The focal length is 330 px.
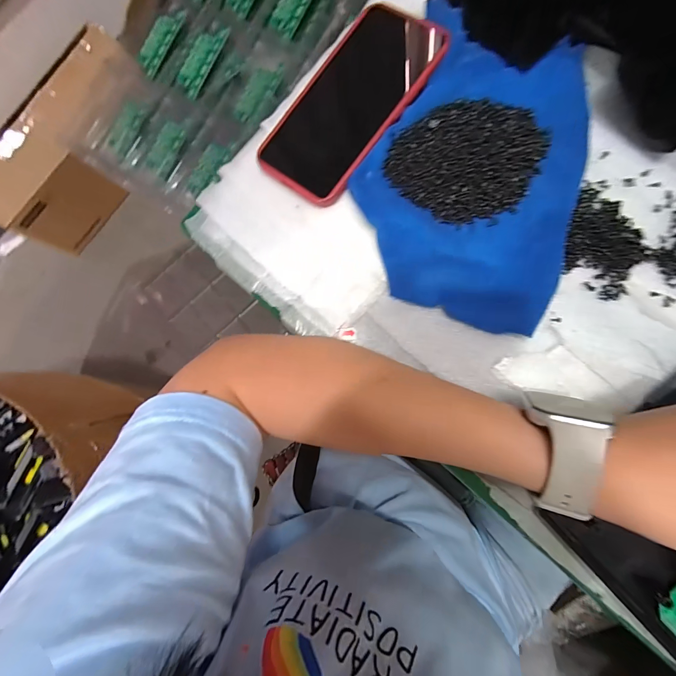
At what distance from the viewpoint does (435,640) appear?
0.18 m

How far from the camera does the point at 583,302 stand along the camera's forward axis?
233 mm

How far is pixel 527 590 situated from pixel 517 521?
26.8 cm

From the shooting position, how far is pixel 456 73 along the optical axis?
0.25 meters

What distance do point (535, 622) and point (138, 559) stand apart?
482 millimetres

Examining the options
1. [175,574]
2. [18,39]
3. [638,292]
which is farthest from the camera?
[18,39]

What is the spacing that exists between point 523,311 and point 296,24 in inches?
24.17

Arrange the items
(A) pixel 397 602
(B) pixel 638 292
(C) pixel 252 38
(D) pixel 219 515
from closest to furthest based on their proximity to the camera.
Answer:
(D) pixel 219 515 < (A) pixel 397 602 < (B) pixel 638 292 < (C) pixel 252 38

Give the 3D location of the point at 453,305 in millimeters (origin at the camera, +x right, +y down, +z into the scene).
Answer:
(85, -24, 244)

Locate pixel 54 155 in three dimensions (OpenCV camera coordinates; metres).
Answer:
(-0.853, -0.548, 0.996)

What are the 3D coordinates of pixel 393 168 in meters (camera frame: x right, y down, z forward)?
(0.043, -0.130, 0.254)

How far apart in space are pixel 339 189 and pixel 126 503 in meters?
0.24

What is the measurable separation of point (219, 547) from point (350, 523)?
0.441ft

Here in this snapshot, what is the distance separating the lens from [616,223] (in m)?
0.23

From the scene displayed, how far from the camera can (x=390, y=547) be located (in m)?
0.24

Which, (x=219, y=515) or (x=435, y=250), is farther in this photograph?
(x=435, y=250)

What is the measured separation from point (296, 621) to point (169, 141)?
0.71 metres

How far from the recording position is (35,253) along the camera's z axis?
1.26 metres

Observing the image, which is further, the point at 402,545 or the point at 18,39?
the point at 18,39

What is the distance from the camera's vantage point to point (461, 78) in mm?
253

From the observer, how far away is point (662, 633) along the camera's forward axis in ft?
0.65

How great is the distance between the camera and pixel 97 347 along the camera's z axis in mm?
1183

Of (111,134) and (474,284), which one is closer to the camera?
(474,284)
